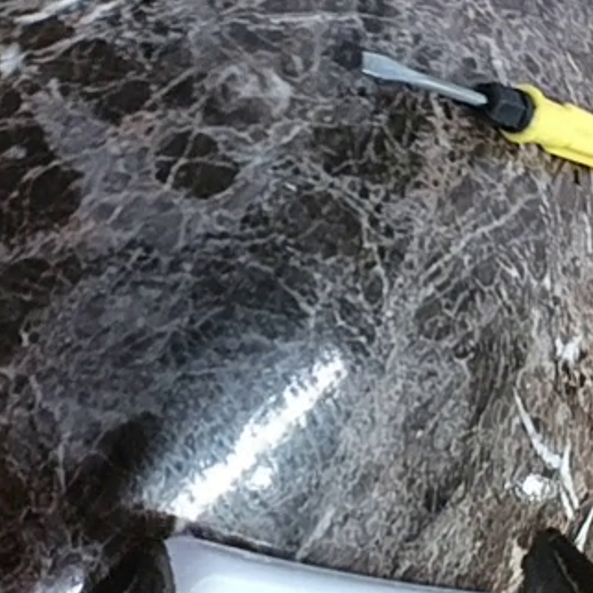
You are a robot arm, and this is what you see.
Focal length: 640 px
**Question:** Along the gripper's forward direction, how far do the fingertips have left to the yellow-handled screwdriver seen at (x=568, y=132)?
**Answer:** About 14.0 cm.

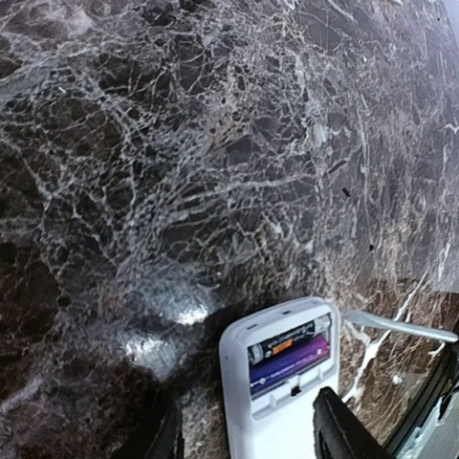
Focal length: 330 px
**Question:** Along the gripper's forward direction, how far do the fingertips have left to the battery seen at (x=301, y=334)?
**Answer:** About 3.2 cm.

